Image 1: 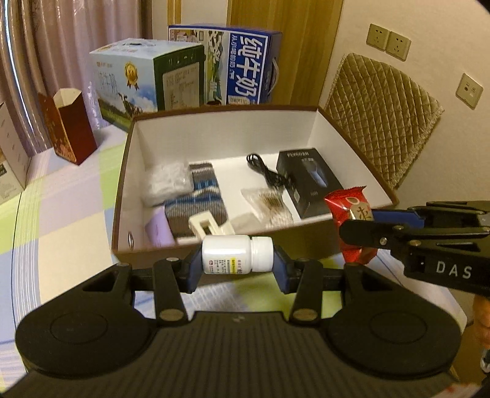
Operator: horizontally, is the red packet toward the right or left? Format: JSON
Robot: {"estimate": "right"}
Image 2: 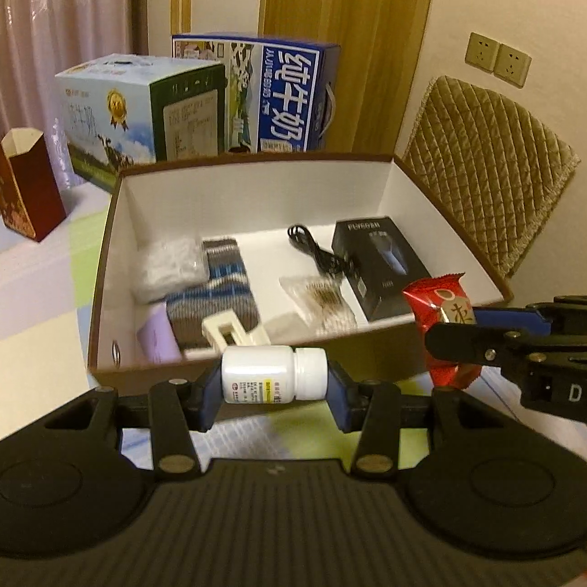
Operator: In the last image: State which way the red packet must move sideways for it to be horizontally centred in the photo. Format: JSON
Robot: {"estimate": "left"}
